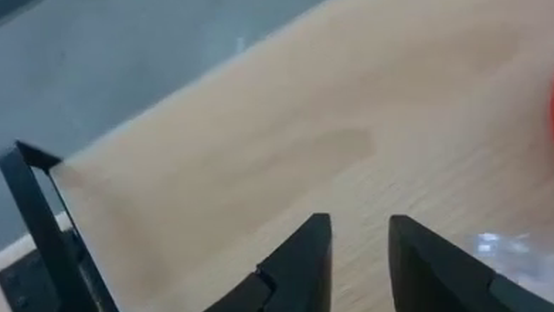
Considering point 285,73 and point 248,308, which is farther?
point 285,73

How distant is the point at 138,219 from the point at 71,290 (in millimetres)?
45

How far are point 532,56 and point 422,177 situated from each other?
8.6 cm

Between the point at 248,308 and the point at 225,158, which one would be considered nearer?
the point at 248,308

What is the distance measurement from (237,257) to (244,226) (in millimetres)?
15

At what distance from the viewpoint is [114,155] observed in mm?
228

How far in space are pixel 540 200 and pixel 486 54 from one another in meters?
0.08

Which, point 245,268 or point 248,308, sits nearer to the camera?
point 248,308

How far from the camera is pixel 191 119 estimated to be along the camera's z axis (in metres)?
0.23

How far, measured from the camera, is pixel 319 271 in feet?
0.25

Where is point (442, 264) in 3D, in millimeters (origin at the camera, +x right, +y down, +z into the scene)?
(28, 18, 75)

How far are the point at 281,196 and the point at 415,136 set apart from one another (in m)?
0.07

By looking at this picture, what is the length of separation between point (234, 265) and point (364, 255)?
0.198 ft

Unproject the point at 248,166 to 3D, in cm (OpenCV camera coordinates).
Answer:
(-1.3, 0.5, 22.5)

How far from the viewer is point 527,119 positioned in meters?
0.22

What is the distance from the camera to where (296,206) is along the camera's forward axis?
0.22 meters

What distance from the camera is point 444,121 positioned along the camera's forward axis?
8.69 inches

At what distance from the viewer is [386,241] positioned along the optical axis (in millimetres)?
212

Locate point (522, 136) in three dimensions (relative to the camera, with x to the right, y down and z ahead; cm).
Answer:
(12.1, -0.9, 21.5)

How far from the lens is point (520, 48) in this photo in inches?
8.83

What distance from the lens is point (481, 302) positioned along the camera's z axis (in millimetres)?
62
